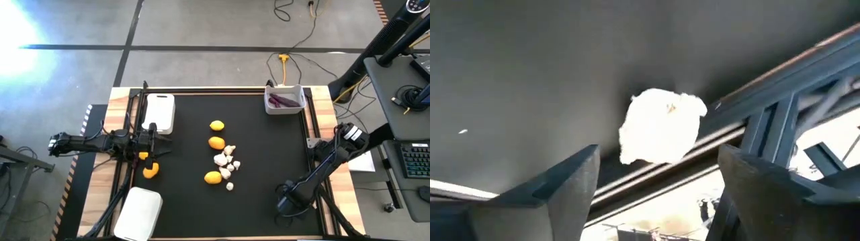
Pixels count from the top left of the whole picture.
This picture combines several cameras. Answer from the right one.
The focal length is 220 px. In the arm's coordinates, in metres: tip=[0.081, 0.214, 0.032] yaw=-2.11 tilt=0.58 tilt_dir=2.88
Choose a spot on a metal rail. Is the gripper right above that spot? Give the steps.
Metal rail: pixel (779, 100)
Going straight down, the gripper lands at: (652, 107)
Error right in the image ≈ 0.084 m
Error up in the image ≈ -0.006 m, after correcting for the viewing angle (in raw pixels, the point is above the landing spot)
Image right, in the arm's axes = (cos(yaw), sin(yaw)) = (cos(-2.11), sin(-2.11)) = (-0.513, -0.858)
Image up, in the arm's axes = (-sin(yaw), cos(yaw)) = (0.858, -0.513)
Move = error right · image right + error up · image up = 0.084 · (-0.513, -0.858) + (-0.006) · (0.858, -0.513) = (-0.048, -0.069) m
Goal = tip + move = (0.081, 0.214) + (-0.048, -0.069) = (0.033, 0.145) m
Distance to move = √((-0.048)² + (-0.069)²) = 0.084 m
Lined up (within 0.02 m)? 0.084 ≥ 0.02, so no
